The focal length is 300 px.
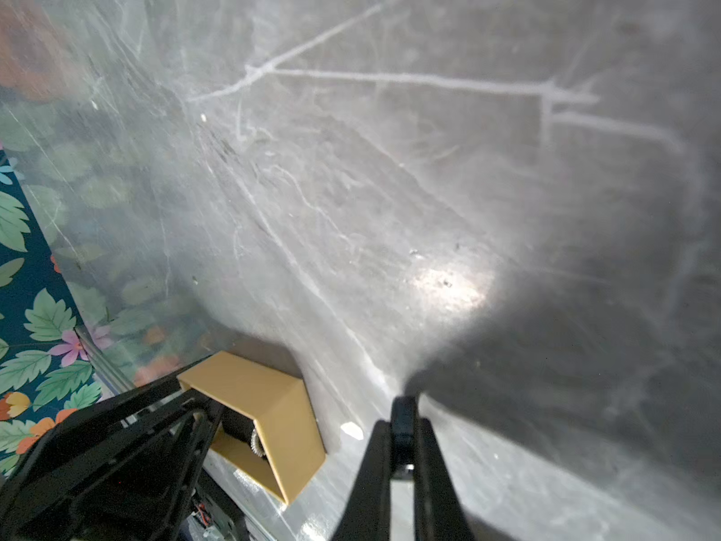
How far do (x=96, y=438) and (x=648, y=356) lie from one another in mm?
250

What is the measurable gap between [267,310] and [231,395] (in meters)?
0.04

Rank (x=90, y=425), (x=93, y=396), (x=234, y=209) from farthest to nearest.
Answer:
(x=93, y=396), (x=90, y=425), (x=234, y=209)

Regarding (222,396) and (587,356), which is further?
(222,396)

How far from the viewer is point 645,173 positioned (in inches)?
1.94

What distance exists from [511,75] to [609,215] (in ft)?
0.11

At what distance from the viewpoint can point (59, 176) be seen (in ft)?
0.92

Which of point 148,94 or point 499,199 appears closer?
point 499,199

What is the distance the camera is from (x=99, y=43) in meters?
0.16

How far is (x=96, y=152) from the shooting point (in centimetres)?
20.9

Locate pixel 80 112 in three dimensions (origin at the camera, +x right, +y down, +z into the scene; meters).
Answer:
(-0.168, -0.089, 0.202)

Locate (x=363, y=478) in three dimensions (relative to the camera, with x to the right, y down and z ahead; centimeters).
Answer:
(0.1, 4.5, 7.2)

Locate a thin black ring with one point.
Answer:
(404,422)

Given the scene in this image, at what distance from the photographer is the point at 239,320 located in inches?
6.76

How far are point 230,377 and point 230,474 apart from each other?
0.599 feet

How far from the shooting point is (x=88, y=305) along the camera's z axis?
1.342 ft

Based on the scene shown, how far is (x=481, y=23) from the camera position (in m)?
0.06

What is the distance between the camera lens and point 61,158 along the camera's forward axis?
0.26 meters
